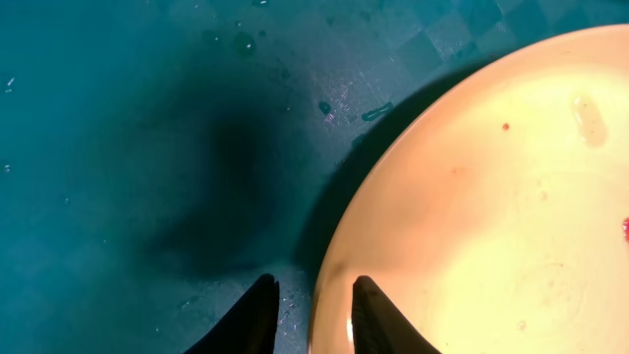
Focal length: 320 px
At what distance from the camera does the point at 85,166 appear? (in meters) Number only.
0.099
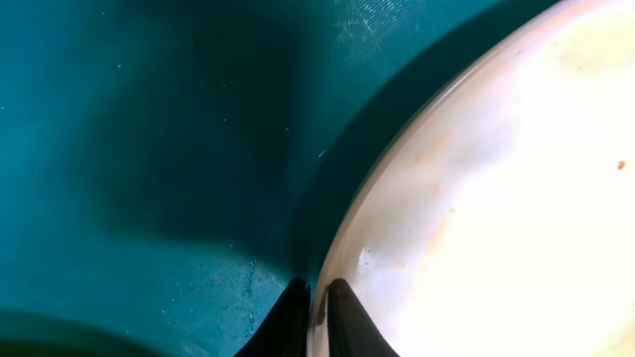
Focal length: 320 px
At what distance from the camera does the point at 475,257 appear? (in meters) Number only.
0.099
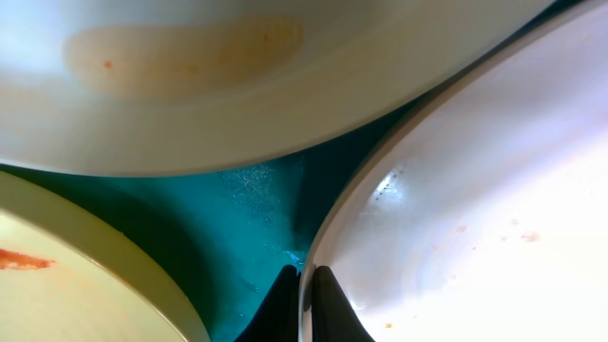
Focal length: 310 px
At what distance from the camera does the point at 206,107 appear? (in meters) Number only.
0.069
